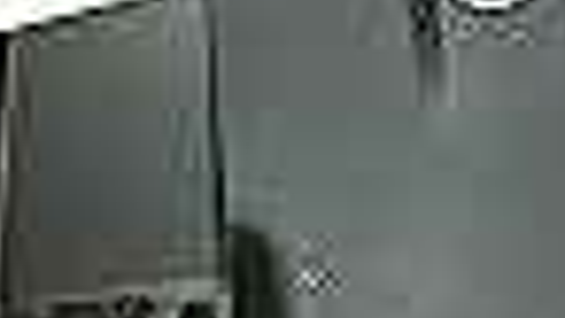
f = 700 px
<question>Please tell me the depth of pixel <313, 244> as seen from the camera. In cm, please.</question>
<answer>41.6 centimeters</answer>
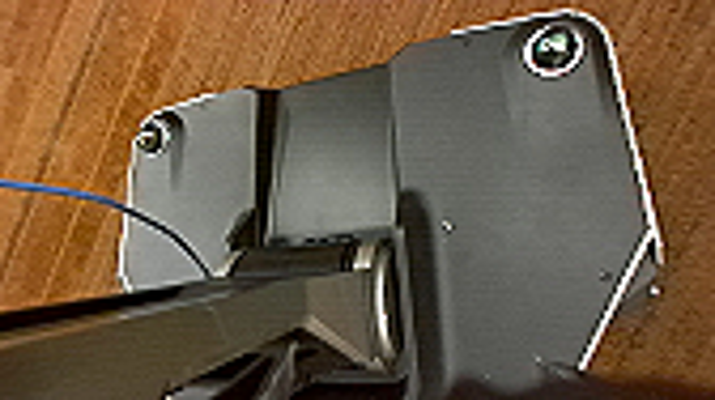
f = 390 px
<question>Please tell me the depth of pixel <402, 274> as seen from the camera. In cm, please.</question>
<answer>38.8 centimeters</answer>
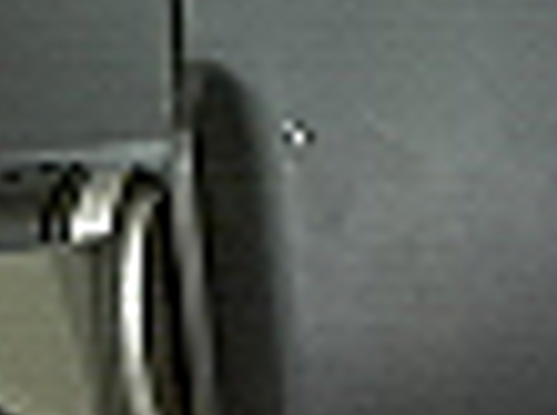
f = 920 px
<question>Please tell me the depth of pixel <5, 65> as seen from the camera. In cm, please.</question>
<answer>47.6 centimeters</answer>
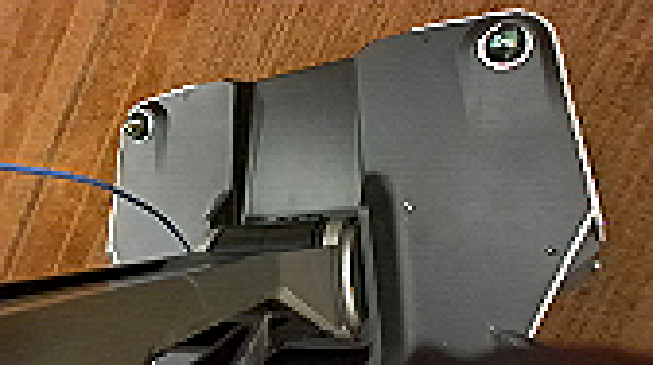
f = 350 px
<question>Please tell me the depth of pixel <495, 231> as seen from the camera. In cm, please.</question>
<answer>36.4 centimeters</answer>
